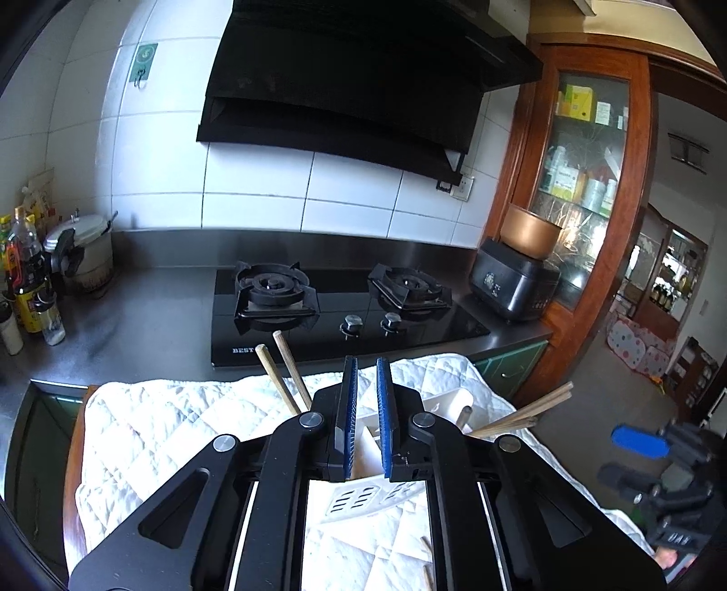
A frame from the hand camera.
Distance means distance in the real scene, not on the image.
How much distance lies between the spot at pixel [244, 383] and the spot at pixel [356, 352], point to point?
25.4 cm.
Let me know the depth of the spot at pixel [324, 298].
76.4 cm.
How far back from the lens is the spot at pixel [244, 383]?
40.8 cm.
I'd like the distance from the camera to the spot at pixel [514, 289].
84.4 cm.
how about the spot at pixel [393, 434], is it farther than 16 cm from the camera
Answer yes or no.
No.
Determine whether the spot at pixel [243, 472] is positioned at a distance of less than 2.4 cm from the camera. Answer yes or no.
No.
